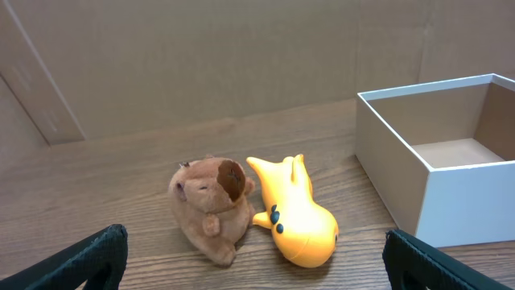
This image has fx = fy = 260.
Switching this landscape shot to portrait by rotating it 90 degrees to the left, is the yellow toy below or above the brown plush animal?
above

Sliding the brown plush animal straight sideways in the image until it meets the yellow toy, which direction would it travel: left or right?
right

